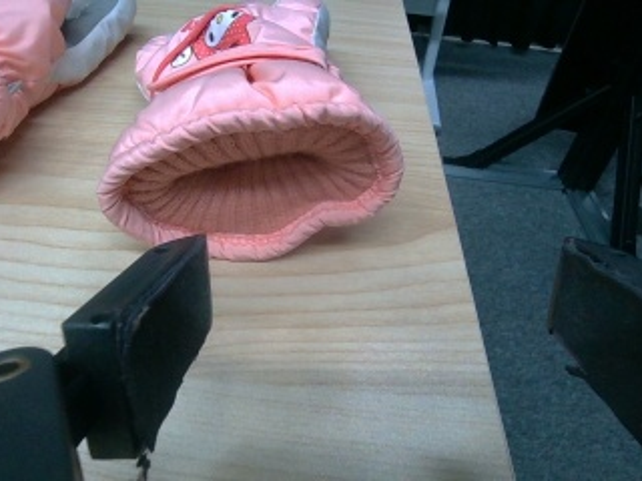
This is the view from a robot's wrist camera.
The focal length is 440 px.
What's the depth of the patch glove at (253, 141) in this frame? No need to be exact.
13 cm
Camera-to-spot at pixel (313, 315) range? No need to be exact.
15 cm
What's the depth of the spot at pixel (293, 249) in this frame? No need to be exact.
17 cm
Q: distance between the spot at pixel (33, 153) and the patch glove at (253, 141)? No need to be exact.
13 cm
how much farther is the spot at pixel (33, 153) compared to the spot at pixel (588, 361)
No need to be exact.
12 cm
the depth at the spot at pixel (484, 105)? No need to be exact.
155 cm
